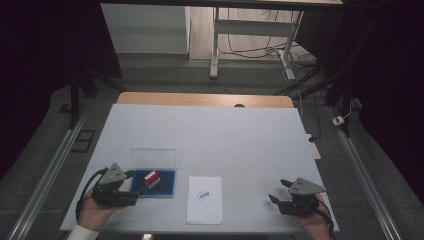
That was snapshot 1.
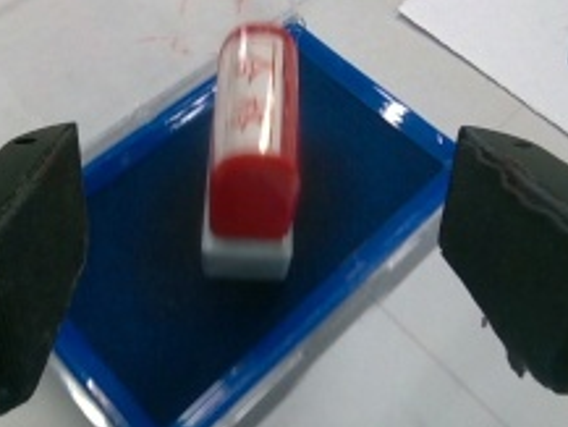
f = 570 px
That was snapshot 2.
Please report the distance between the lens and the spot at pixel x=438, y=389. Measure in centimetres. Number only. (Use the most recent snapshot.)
16.5
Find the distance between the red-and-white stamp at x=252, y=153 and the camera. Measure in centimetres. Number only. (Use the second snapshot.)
12.7
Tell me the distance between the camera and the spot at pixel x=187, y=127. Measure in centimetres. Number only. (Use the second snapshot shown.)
18.1
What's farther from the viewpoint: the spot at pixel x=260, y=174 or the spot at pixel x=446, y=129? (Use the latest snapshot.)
spot at pixel x=446, y=129
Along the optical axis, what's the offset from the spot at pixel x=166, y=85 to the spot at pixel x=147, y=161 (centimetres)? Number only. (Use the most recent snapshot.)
-3.5
